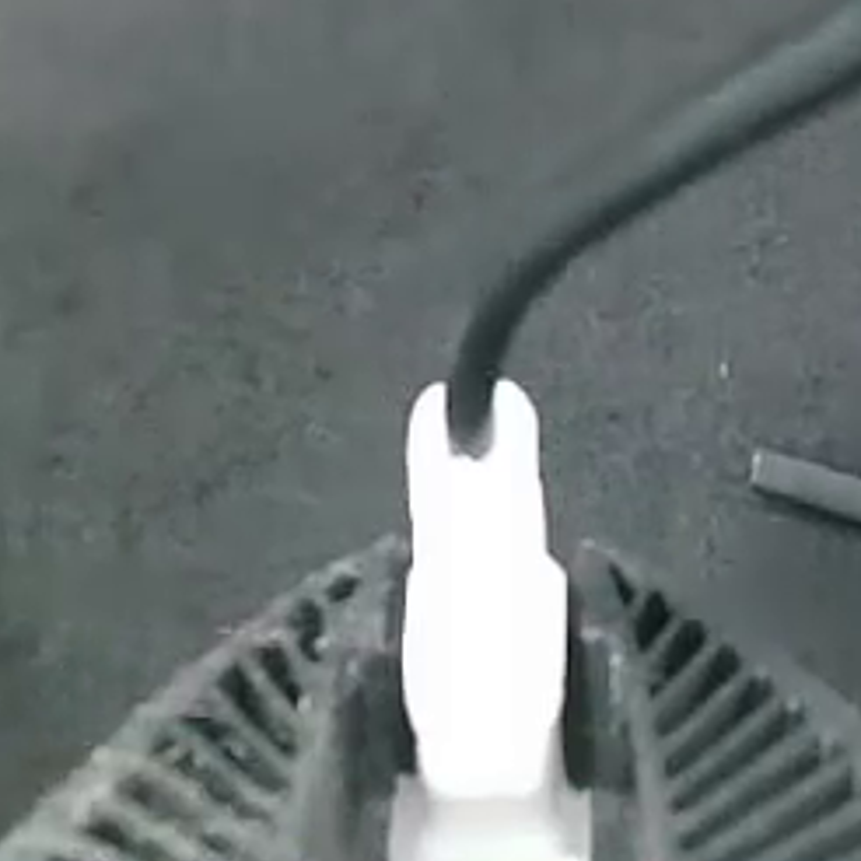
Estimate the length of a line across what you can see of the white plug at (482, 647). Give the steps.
Actual size ≈ 1.2 cm
Edges: (404, 647), (565, 647)
Apparent size = 565 − 404 = 161 px
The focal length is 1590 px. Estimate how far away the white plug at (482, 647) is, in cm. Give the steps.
Distance = focal length × actual size ÷ apparent size = 1590 × 1.2 ÷ 161 = 11.9 cm
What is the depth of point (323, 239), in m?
0.200
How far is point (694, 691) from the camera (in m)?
0.114
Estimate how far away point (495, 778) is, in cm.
12.1
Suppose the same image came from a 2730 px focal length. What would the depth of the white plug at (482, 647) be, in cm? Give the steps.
Distance = focal length × actual size ÷ apparent size = 2730 × 1.2 ÷ 161 = 20.3 cm
